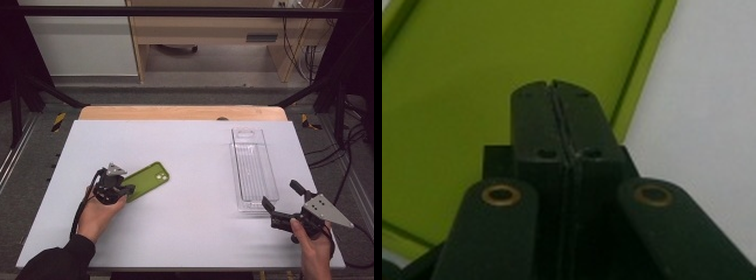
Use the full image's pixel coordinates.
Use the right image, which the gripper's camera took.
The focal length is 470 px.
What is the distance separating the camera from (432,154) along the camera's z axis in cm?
12.5

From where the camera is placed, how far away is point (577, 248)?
0.080m

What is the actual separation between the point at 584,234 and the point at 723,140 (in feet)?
0.262

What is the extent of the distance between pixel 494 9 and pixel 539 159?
0.081 m

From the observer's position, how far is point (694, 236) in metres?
0.066

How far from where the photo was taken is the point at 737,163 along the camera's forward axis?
0.144 m

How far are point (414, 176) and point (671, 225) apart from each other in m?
0.078

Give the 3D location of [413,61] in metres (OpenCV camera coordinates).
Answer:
(-0.046, -0.023, 0.131)

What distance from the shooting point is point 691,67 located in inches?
5.94

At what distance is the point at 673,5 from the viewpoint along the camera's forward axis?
0.490ft

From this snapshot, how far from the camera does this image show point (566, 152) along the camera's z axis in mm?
78

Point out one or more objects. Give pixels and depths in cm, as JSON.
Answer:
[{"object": "case", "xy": [498, 39], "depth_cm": 13.9}]

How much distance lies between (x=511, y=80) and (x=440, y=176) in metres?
0.035

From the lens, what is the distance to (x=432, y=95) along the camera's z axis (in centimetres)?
13.0

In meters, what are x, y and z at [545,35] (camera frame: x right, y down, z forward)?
(-0.008, -0.033, 0.142)

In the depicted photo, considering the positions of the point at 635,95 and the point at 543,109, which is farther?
the point at 635,95

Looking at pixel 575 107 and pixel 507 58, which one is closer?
pixel 575 107

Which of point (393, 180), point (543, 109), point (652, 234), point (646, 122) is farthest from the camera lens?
point (646, 122)
